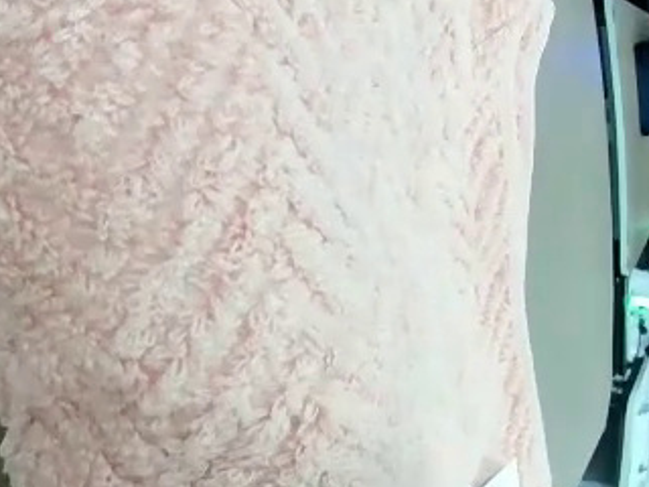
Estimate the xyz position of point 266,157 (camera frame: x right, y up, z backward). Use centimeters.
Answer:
(-0.9, 1.4, -11.7)

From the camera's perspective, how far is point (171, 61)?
0.11 metres

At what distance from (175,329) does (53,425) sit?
26 mm

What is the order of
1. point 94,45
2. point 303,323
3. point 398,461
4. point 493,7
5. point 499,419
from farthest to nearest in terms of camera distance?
point 499,419 → point 493,7 → point 398,461 → point 303,323 → point 94,45

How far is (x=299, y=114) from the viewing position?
0.12m

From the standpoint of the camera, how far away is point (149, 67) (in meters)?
0.10

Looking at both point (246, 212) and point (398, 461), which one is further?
point (398, 461)

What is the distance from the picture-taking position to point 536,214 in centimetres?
45.4

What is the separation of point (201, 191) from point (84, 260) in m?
0.02

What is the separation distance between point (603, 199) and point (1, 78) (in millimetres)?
646

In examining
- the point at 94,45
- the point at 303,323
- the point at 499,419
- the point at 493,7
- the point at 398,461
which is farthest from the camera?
the point at 499,419

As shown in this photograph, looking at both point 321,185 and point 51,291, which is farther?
point 321,185

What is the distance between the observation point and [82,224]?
0.342 feet

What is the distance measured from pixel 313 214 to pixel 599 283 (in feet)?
1.91

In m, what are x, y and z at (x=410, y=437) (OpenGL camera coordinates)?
(0.019, -0.040, -0.151)

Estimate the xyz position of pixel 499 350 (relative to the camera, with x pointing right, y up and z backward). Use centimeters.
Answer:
(5.3, -3.1, -21.7)

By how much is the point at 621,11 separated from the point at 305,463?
5.367ft

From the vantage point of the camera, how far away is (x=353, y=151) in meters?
0.14

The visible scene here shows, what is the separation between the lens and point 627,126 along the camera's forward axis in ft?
4.83

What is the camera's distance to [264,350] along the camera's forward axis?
119 mm

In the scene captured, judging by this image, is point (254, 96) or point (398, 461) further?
point (398, 461)

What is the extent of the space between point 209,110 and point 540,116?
0.39 meters

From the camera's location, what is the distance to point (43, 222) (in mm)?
103
